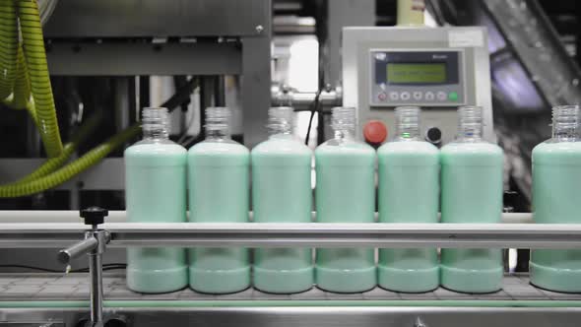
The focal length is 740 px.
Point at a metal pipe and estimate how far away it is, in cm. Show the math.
Location: (304, 98)
Opposite edges: (271, 96), (342, 99)
Size in pixels = sqrt((342 - 271)^2 + (99 - 96)^2) = 71 px
Real size ≈ 10.8 cm
Distance from the camera = focal length * real size / size in pixels = 740 * 10.8 / 71 = 112.6 cm
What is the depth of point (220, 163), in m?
0.798
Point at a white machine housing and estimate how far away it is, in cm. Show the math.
Location: (417, 76)
Opposite edges: (344, 66), (489, 84)
Size in pixels = sqrt((489 - 344)^2 + (84 - 66)^2) = 146 px
Real size ≈ 21.9 cm
Distance from the camera = focal length * real size / size in pixels = 740 * 21.9 / 146 = 111.0 cm
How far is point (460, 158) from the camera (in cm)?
80.1
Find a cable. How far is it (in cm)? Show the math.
Location: (312, 114)
Opposite edges: (305, 145), (319, 89)
Size in pixels = sqrt((319 - 305)^2 + (145 - 89)^2) = 58 px
Real size ≈ 8.8 cm
Distance from the camera = focal length * real size / size in pixels = 740 * 8.8 / 58 = 112.3 cm
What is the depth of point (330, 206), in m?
0.813
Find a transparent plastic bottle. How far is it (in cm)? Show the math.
Location: (283, 203)
Opposite edges: (281, 108), (285, 292)
Size in pixels = sqrt((285 - 281)^2 + (292 - 108)^2) = 184 px
Real size ≈ 20.1 cm
Distance from the camera = focal length * real size / size in pixels = 740 * 20.1 / 184 = 80.8 cm
